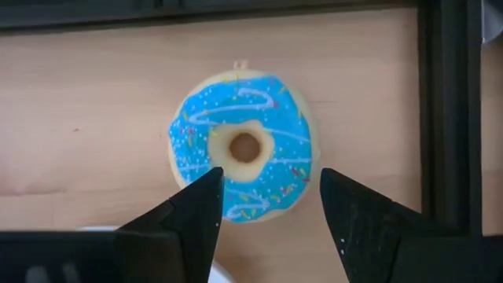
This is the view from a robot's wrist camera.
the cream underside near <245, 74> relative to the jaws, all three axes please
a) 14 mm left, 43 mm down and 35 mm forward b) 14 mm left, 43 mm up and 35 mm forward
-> b
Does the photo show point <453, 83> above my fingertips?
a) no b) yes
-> b
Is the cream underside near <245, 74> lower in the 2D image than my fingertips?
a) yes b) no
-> b
